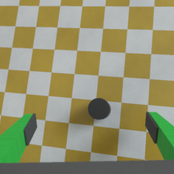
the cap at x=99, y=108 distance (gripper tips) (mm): 12
